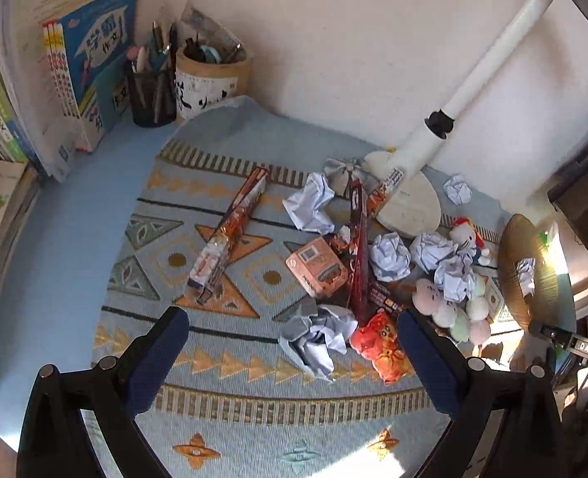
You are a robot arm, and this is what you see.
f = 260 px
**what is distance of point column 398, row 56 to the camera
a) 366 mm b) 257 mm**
b

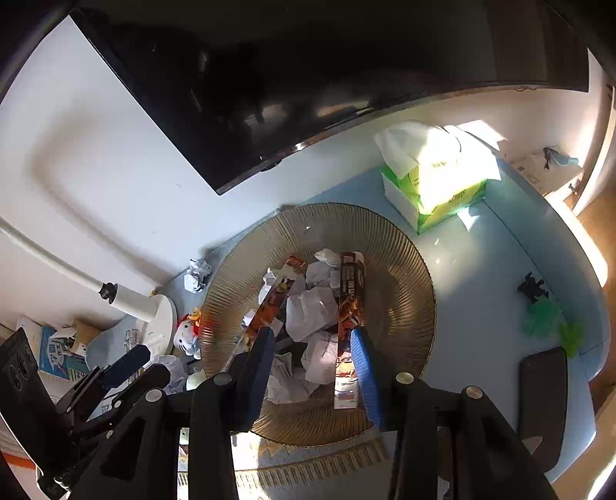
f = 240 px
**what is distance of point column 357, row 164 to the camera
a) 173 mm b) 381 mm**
b

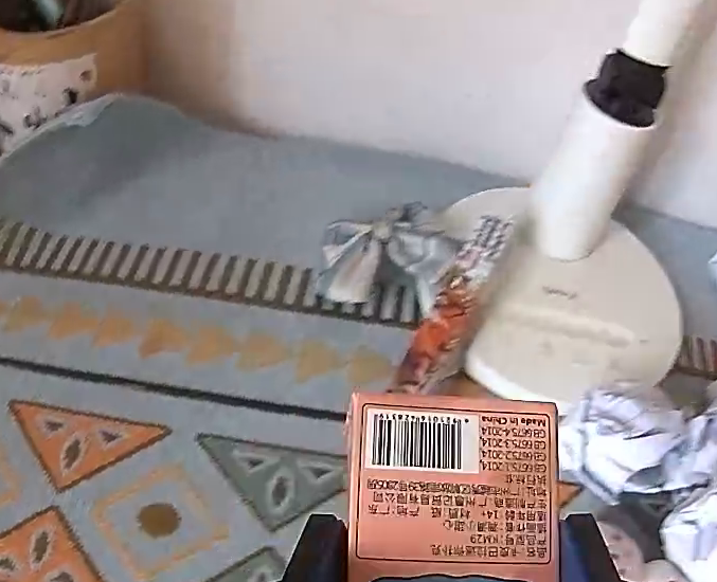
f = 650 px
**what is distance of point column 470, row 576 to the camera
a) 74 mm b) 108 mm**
b

